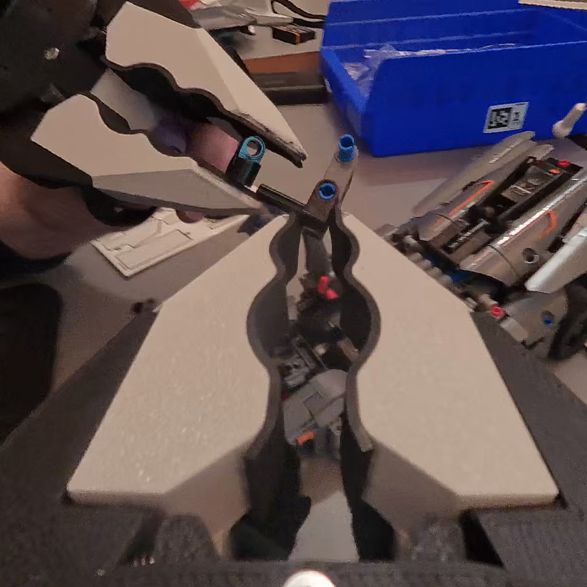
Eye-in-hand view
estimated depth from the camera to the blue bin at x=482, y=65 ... 16.7 in
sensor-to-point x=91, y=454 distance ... 2.8 in
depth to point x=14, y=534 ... 2.5 in
